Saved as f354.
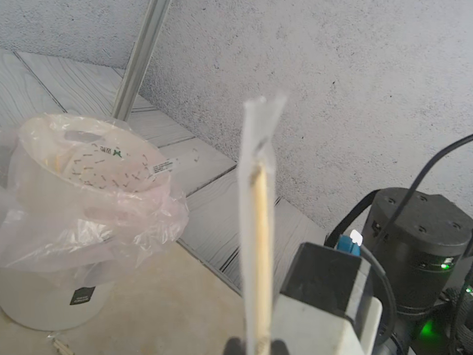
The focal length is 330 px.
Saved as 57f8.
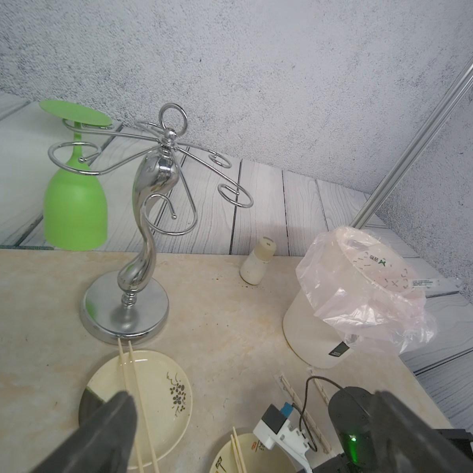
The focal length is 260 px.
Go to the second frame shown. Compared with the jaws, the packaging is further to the right in the image.
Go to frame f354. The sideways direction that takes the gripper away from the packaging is right.
